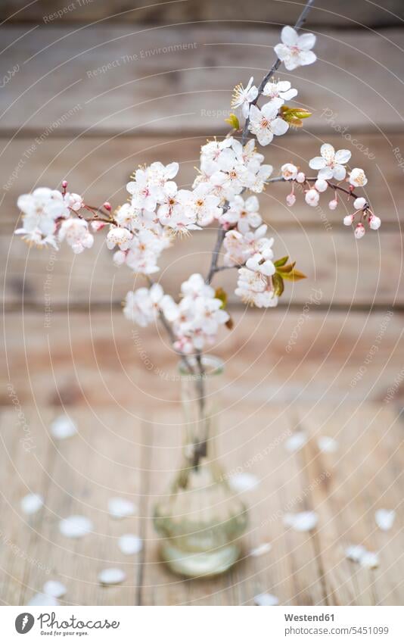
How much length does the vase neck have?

63mm

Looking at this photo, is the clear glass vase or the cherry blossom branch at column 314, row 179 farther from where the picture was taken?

the clear glass vase

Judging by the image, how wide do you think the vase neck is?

21mm

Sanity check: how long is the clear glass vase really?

128mm

